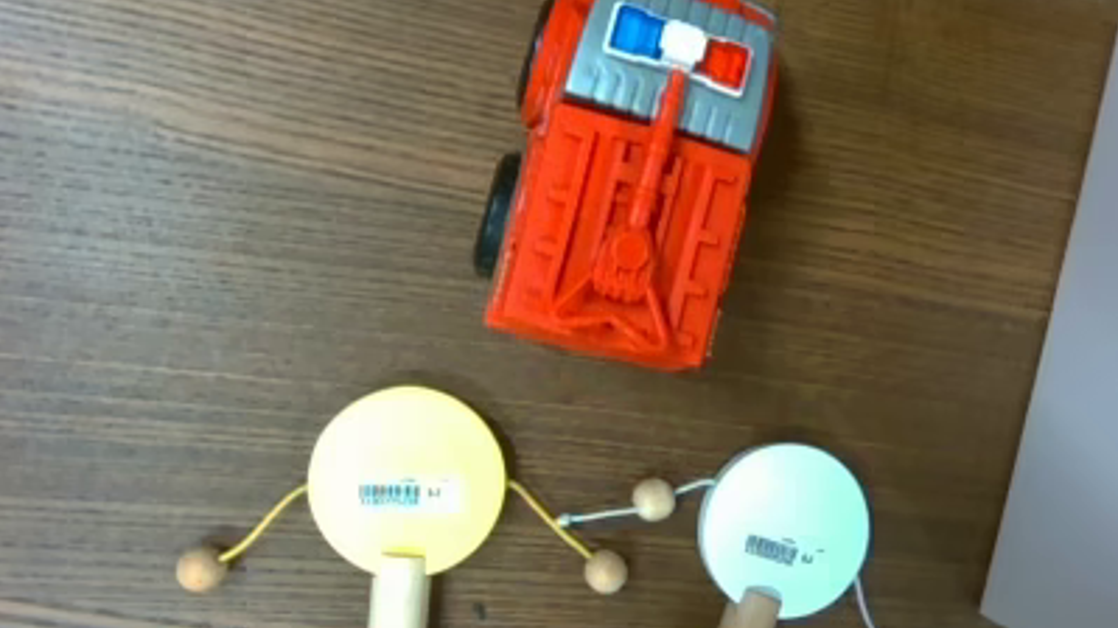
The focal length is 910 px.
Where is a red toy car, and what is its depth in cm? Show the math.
Position in the image: (648, 74)
Edges: (531, 133), (745, 190)
Size in pixels = √((745 − 531)² + (190 − 133)²) = 221 px
Actual size ≈ 4.6 cm
Depth = focal length × actual size ÷ size in pixels = 910 × 4.6 ÷ 221 = 18.9 cm
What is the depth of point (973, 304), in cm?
27.9
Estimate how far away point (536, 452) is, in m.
0.25
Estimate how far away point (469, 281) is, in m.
0.25
